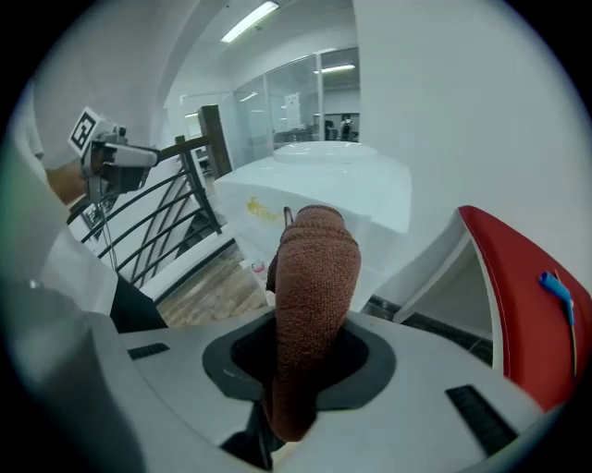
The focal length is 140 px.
1. Depth of the spot at <349, 128> minus depth of the spot at <388, 303>? Tell me briefly.
Looks like 3043 mm.
2. Range to the spot at <231, 272>? Tell me briefly.
1121 mm or so.
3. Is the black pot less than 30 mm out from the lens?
I can't see the black pot here.
4. I need to know: is the brown cloth nearer the camera than the spot at <310, 135> is?
yes
